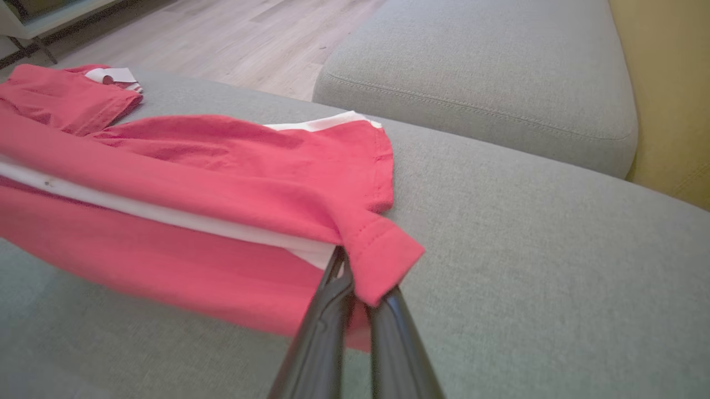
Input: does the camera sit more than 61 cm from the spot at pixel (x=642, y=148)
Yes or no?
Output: no
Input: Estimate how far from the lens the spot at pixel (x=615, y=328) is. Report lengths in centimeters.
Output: 19.1 cm
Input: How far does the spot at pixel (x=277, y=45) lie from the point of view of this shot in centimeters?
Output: 131.2 cm
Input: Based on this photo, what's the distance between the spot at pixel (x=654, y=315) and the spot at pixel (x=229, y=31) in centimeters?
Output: 188.9 cm
